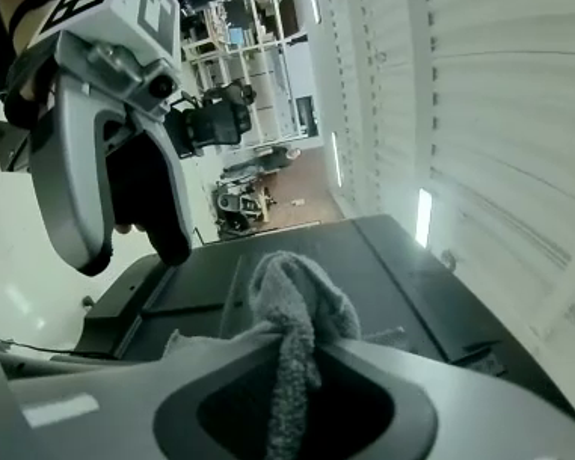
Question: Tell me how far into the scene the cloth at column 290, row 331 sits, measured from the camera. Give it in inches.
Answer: Approximately 3.5 inches

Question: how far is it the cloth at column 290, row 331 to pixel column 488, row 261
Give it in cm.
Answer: Approximately 214.0 centimeters

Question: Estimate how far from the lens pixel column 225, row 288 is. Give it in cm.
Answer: Approximately 42.2 centimeters

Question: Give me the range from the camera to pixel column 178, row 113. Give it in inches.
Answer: Approximately 85.7 inches

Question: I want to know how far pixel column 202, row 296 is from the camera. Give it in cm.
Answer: Approximately 41.5 centimeters

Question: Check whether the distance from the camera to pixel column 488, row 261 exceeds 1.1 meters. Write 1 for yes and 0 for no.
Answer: 1

